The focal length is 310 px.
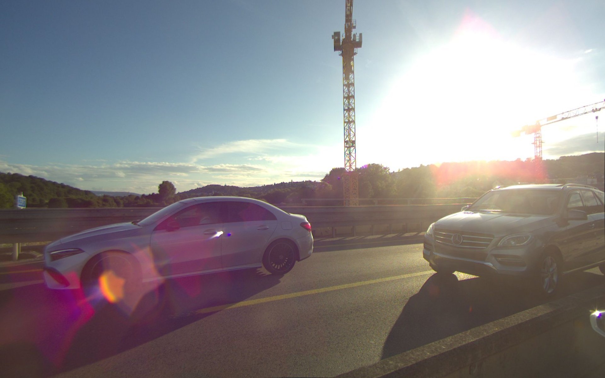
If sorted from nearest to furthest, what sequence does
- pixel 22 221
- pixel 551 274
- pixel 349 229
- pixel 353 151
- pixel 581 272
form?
pixel 551 274, pixel 581 272, pixel 22 221, pixel 349 229, pixel 353 151

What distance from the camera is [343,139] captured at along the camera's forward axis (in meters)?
63.2

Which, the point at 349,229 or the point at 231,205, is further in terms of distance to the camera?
the point at 349,229

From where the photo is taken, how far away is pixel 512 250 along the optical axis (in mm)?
5192

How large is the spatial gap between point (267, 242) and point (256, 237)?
0.28 m

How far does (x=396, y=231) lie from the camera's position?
13449mm

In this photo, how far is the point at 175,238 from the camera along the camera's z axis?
16.3 ft

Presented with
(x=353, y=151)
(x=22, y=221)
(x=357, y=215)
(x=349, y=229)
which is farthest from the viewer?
(x=353, y=151)

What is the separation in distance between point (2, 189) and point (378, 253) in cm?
9145

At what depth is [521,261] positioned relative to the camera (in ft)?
16.7

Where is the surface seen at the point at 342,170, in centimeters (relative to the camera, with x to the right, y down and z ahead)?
(782, -418, 6384)

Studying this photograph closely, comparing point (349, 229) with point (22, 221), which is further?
point (349, 229)

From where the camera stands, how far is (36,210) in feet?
23.4

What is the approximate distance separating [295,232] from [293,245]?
0.80ft

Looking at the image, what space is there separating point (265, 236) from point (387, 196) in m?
9.95

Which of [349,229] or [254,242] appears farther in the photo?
[349,229]

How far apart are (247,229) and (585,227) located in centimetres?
594

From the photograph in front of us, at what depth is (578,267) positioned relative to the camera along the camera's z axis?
5.15 meters

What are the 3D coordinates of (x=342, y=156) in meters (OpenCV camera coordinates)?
(7.86, -6.96, 64.06)

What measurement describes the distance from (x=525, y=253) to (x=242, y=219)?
4838mm

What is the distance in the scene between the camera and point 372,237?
11126 mm

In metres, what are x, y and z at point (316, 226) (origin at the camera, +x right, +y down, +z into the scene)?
(0.24, 0.67, 6.24)

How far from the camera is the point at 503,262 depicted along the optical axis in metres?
5.46
